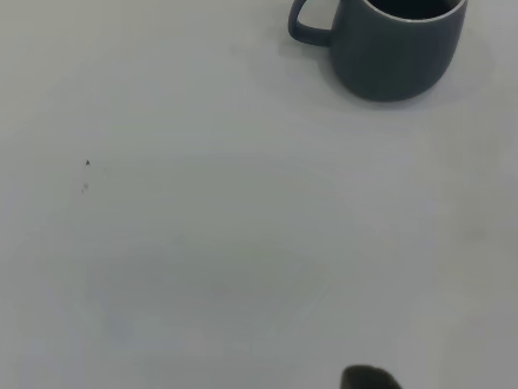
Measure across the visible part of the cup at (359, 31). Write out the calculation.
Actual size ≈ 12.9 cm
Endpoints: (290, 31), (459, 31)
Size in pixels = 459 - 290 = 169 px
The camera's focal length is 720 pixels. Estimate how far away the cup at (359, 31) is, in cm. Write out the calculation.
Depth = focal length * actual size / size in pixels = 720 * 12.9 / 169 = 55.0 cm
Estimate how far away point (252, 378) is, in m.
0.47
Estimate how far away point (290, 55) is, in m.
0.58
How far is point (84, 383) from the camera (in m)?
0.47
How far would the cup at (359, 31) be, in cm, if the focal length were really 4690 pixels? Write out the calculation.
Depth = focal length * actual size / size in pixels = 4690 * 12.9 / 169 = 358.0 cm
